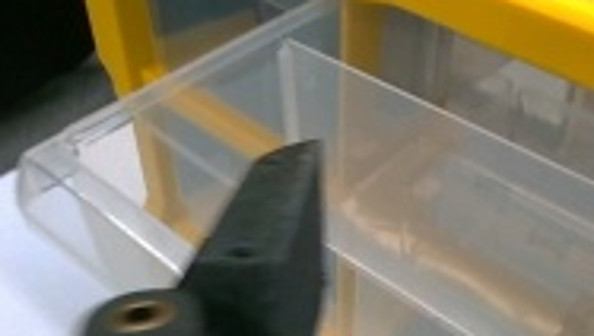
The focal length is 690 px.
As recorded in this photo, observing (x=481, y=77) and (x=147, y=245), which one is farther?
(x=481, y=77)

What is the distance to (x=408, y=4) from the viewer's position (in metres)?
0.183

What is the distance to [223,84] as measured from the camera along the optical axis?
0.599 ft

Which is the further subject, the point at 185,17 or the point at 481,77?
the point at 185,17

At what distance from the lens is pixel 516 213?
16.1 centimetres

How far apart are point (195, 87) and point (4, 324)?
375 mm

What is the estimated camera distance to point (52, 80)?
1.716 m

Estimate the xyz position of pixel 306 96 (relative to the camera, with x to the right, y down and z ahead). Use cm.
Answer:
(0.3, -2.0, 19.4)

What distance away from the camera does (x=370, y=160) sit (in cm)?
18.8

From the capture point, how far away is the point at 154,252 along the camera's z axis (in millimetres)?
127

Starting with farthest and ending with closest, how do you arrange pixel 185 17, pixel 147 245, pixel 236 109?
pixel 185 17 > pixel 236 109 > pixel 147 245

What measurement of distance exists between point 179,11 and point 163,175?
12.2cm

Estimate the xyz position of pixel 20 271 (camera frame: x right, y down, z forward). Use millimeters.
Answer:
(-193, 73, 528)

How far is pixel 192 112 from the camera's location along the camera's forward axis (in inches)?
7.05

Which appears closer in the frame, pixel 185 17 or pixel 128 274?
pixel 128 274

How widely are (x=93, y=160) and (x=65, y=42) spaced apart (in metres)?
1.610

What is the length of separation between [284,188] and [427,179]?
0.092 metres

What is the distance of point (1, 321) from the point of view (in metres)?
0.494

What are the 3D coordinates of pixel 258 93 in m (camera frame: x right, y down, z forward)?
(-0.010, -0.021, 0.193)

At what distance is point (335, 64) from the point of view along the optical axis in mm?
180

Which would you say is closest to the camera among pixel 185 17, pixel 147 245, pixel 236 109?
pixel 147 245

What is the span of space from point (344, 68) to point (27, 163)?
7.6 centimetres

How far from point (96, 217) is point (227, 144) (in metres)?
0.061
